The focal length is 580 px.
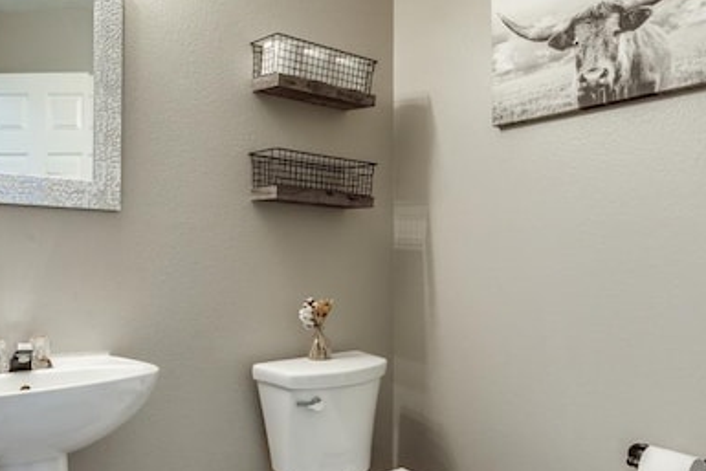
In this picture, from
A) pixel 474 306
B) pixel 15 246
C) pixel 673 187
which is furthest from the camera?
pixel 474 306

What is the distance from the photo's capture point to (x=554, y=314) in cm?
177

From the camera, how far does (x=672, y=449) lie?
153 cm

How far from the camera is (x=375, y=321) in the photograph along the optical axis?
7.06ft

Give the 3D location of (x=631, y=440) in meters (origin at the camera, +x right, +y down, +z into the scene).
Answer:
(0.71, 0.54, 1.60)

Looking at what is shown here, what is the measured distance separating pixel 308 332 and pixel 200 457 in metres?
0.54

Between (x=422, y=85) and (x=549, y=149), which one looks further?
(x=422, y=85)

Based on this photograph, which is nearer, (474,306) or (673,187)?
(673,187)

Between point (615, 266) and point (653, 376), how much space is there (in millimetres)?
292

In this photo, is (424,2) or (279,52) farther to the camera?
(424,2)

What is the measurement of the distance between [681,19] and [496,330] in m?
0.96

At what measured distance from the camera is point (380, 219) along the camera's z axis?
7.16 ft

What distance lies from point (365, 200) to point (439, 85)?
1.61ft

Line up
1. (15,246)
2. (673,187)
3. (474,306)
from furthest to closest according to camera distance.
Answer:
(474,306) > (673,187) > (15,246)

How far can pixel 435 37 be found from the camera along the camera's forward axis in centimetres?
211

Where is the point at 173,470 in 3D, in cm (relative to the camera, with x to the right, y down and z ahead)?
(-52, 68, 160)

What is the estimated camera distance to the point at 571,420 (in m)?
1.72

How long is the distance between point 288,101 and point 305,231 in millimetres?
435

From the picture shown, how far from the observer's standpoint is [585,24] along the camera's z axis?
1.72 meters

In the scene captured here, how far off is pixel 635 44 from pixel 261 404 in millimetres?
1435

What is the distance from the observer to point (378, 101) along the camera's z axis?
2201 mm

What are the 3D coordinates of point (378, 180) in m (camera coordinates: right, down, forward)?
(0.08, -0.20, 2.18)

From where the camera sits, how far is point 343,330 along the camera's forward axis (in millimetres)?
2051
